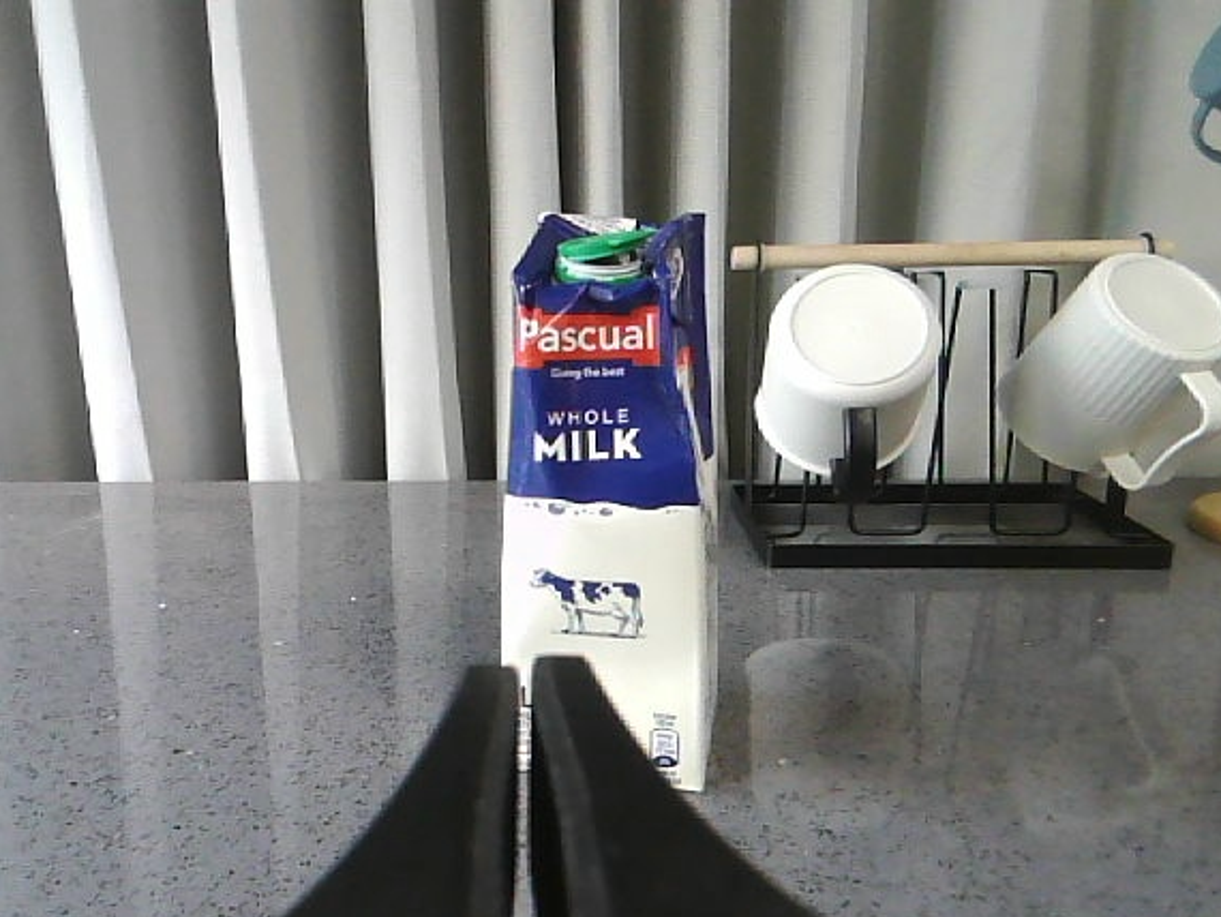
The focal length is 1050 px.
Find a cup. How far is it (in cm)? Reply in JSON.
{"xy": [851, 358], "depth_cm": 54.5}
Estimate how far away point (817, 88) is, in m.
0.71
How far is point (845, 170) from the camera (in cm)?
72.0
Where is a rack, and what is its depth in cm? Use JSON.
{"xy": [1012, 519], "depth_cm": 66.1}
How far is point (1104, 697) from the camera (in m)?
0.45
